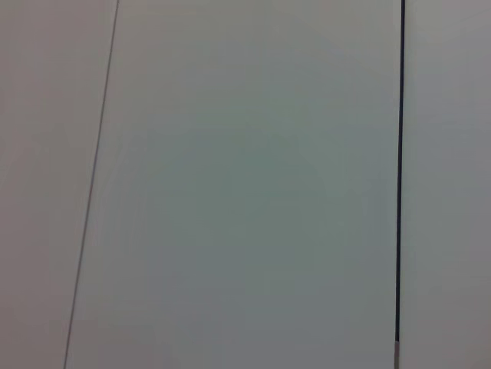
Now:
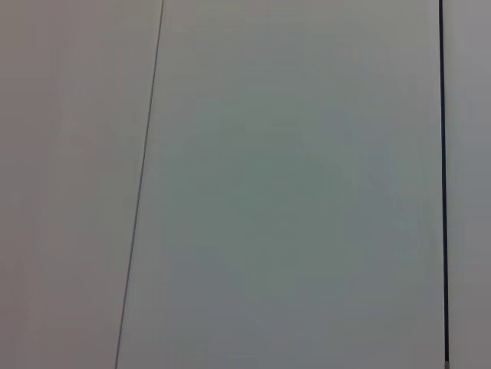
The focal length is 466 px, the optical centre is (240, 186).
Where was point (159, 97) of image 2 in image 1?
[116, 70]
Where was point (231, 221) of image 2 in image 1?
[189, 200]
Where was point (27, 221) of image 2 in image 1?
out of view
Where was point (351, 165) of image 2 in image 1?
[310, 145]
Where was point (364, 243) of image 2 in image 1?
[321, 223]
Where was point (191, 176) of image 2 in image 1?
[148, 154]
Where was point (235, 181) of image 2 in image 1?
[194, 159]
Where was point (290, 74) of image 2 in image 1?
[251, 51]
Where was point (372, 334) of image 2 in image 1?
[326, 314]
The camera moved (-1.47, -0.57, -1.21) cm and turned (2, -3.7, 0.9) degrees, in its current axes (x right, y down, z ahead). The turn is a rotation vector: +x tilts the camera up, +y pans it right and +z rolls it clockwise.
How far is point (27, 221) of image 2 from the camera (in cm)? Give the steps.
In image 1: out of view, so can't triangulate
Estimated depth: about 74.8 cm
